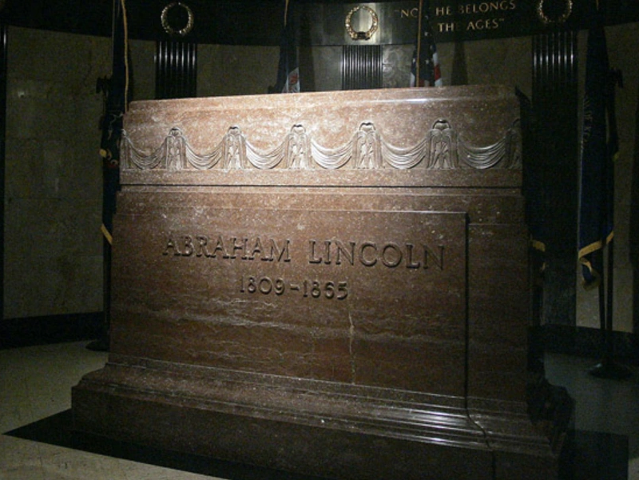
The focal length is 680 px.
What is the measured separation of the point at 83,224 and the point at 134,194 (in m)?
3.13

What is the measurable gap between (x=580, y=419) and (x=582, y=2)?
382cm

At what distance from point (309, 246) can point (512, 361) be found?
3.60ft

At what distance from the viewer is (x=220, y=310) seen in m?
3.55

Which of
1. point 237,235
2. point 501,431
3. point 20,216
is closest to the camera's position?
point 501,431

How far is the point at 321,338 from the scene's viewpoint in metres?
3.31

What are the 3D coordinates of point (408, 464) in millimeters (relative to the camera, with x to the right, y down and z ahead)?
(397, 997, 3008)

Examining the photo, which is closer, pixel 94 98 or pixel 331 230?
pixel 331 230

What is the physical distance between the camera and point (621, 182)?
592cm

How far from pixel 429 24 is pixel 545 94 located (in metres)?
1.43

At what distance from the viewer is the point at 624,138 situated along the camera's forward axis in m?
5.92

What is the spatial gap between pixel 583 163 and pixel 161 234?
317 cm

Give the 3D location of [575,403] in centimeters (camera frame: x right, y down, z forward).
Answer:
(162, 103, 425)

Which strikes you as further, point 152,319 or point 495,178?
point 152,319

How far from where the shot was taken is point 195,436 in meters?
3.45

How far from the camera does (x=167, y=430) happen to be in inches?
138

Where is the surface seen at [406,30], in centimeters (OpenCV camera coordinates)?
(86, -207, 671)

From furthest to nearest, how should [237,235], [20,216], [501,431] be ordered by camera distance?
1. [20,216]
2. [237,235]
3. [501,431]

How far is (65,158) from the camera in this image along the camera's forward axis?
6.56m

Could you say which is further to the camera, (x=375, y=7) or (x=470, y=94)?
(x=375, y=7)

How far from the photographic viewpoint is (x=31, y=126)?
6.37m

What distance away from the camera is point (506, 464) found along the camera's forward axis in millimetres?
2848

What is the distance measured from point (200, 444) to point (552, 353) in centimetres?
384
